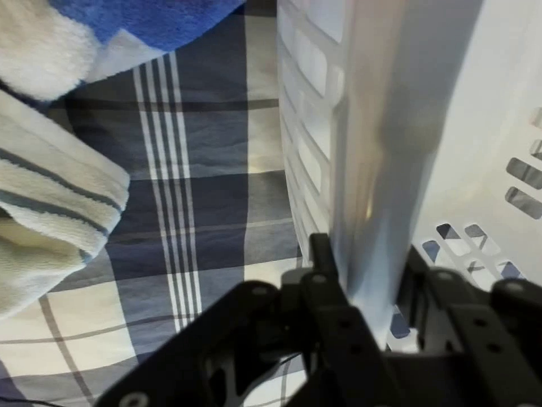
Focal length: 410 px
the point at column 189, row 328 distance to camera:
10.3cm
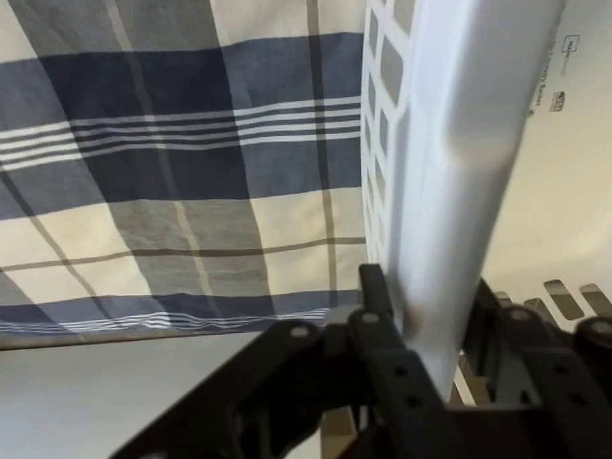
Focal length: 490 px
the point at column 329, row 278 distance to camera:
62.5cm
